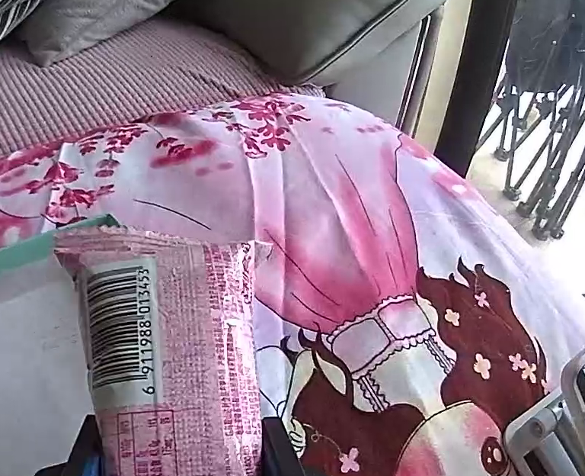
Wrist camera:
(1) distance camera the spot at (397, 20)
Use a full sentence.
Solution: Measured from the camera, the spot at (397, 20) is 49.6cm away.
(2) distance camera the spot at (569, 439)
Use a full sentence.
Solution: Measured from the camera, the spot at (569, 439) is 18.3cm away.
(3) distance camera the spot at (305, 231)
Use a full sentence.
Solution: Measured from the camera, the spot at (305, 231) is 27.8cm away.
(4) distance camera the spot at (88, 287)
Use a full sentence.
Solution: Measured from the camera, the spot at (88, 287) is 11.1cm away.
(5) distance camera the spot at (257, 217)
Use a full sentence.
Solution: Measured from the camera, the spot at (257, 217) is 28.0cm away.
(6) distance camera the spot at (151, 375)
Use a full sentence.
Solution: Measured from the camera, the spot at (151, 375) is 9.8cm away.
